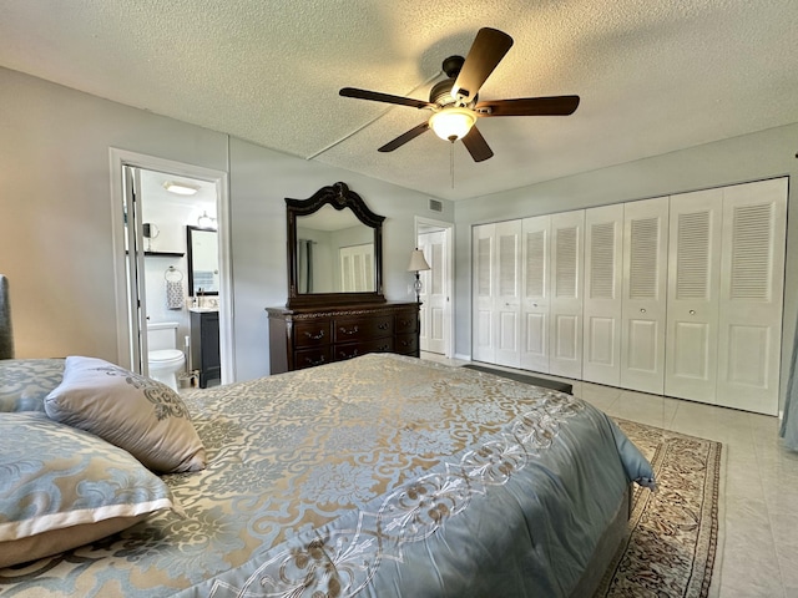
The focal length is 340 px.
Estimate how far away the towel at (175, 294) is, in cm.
418.0
